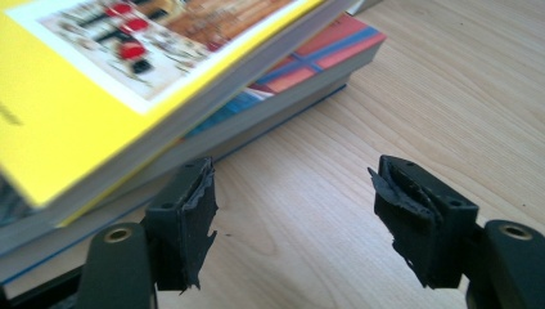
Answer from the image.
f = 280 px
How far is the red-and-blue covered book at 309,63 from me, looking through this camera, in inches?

5.9

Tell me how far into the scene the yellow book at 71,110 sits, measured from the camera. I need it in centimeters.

10.1

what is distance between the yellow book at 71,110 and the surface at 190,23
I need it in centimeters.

6.8

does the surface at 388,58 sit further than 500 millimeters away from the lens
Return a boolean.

False

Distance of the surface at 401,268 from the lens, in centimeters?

15.0

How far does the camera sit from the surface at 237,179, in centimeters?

16.7

